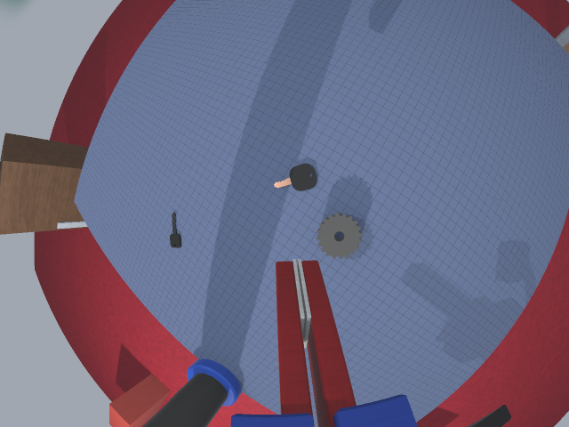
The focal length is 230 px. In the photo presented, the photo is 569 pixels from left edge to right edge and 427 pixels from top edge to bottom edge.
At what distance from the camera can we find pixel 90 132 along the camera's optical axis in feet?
5.68

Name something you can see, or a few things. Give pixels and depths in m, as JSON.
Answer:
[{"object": "key", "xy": [300, 178], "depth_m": 0.235}, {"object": "gear", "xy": [336, 245], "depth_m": 0.210}]

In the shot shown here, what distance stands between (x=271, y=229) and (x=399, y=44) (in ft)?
0.92

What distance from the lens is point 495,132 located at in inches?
6.82

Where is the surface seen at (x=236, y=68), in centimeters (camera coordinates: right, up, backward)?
(-6.4, 19.4, -25.6)

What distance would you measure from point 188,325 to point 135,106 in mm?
378

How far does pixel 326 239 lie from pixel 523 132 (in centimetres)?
29.9

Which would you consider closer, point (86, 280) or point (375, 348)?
point (375, 348)

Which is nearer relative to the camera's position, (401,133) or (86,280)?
(401,133)

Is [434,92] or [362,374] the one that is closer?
[434,92]

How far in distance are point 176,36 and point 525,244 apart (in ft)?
2.05

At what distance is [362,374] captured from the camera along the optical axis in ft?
0.73

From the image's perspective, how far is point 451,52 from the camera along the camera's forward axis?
18.1cm

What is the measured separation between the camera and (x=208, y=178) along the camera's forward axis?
269 millimetres

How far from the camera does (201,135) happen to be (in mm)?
271

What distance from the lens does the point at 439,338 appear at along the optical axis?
0.647 ft

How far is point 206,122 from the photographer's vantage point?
0.27m

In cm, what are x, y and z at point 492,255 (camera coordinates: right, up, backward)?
(23.9, -4.9, -18.0)
